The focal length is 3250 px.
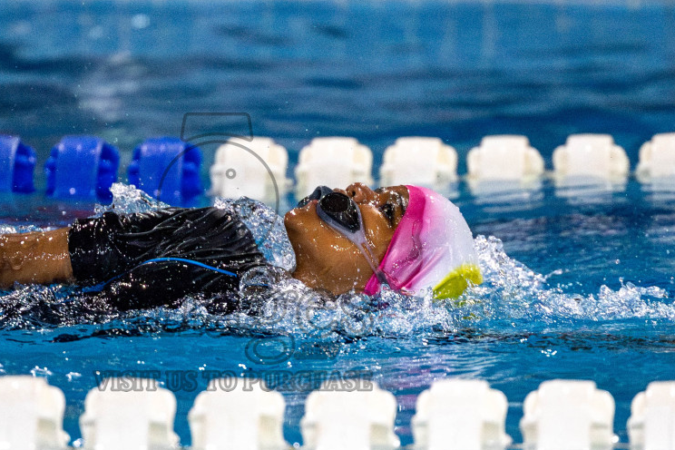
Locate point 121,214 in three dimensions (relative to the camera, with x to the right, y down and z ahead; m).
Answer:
(-0.50, -0.02, 7.48)

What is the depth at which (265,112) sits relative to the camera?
1149 cm

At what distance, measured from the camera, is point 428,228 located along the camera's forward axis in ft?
23.1

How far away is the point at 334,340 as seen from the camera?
7.08 m

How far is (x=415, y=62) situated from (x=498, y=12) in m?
1.37

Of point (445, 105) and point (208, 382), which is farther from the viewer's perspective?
point (445, 105)

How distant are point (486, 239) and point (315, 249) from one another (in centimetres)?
98

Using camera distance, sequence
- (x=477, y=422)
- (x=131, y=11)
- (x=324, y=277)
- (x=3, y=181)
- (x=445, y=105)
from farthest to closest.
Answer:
(x=131, y=11) → (x=445, y=105) → (x=3, y=181) → (x=324, y=277) → (x=477, y=422)

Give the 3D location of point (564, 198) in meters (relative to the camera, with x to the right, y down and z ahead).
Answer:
(0.68, -0.08, 9.76)

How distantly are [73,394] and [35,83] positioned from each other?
574 cm

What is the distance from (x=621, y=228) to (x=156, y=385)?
2974mm

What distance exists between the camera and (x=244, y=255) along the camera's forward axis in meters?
7.17

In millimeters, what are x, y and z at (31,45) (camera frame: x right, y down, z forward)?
(-1257, -736, 13317)

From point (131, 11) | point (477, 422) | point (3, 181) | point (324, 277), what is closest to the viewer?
point (477, 422)

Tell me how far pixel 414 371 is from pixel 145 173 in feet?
10.0

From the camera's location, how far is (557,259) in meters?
8.43

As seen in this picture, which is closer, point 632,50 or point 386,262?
point 386,262

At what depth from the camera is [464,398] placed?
19.5ft

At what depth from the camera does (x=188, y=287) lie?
23.3 feet

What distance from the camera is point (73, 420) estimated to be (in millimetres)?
6308

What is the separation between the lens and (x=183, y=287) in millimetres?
7105

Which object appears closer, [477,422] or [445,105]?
[477,422]

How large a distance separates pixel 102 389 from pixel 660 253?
288 cm
